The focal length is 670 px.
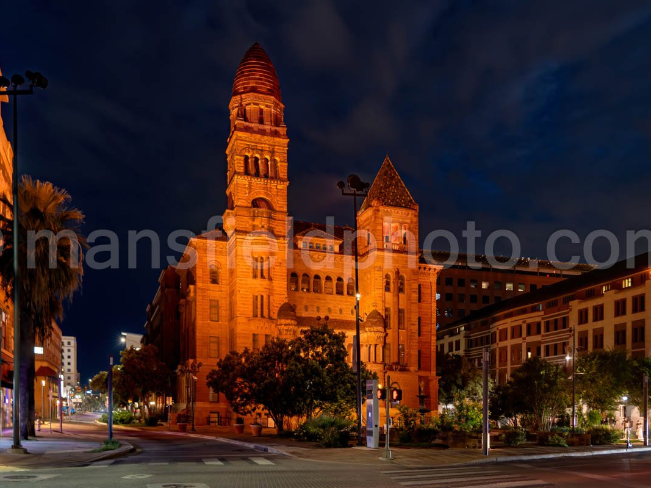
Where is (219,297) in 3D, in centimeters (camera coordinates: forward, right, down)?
(7877, -1250, 636)

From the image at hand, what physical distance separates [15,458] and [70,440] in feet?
45.6

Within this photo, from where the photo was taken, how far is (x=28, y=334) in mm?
33323

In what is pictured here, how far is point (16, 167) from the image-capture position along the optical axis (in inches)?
980

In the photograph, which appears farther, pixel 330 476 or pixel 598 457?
pixel 598 457

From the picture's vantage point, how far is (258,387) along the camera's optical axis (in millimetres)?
48779

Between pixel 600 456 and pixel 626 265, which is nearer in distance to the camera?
pixel 600 456

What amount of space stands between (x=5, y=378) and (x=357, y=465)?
30.1 metres

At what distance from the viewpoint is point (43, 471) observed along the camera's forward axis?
20.6m

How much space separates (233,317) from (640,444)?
1836 inches

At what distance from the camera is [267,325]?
75.3 meters

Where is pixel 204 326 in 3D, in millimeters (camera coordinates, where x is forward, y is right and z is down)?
(77059, -13988, 9451)

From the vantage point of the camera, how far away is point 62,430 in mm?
51187

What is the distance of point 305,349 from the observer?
162ft

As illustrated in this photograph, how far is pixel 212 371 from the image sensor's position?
6127 centimetres

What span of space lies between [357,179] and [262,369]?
1955cm

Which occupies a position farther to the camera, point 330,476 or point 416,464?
point 416,464

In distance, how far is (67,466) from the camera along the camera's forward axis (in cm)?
2283

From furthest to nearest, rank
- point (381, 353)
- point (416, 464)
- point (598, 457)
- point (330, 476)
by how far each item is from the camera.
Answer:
point (381, 353) → point (598, 457) → point (416, 464) → point (330, 476)

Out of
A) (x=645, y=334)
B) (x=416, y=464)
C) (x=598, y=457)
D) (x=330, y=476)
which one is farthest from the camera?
(x=645, y=334)

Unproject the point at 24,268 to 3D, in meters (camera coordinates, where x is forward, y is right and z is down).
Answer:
(30.59, -13.83, 1.11)

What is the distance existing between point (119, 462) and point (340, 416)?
663 inches

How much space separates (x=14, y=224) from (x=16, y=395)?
21.0 ft
